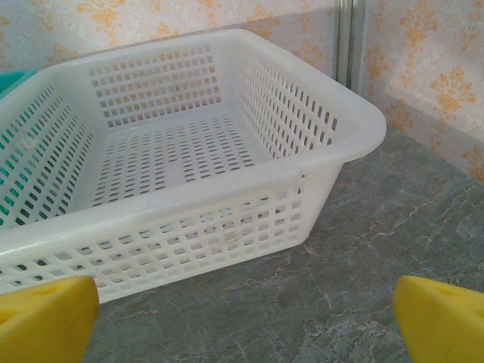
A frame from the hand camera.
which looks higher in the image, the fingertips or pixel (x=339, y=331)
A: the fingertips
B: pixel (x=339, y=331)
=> A
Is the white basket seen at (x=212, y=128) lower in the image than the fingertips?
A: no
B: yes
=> A
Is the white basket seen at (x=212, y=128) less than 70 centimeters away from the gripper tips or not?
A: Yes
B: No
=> A
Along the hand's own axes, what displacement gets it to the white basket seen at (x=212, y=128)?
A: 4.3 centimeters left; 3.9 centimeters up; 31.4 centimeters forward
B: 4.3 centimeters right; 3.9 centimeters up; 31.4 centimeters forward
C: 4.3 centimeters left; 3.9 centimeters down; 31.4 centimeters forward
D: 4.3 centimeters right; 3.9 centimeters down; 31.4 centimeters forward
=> C
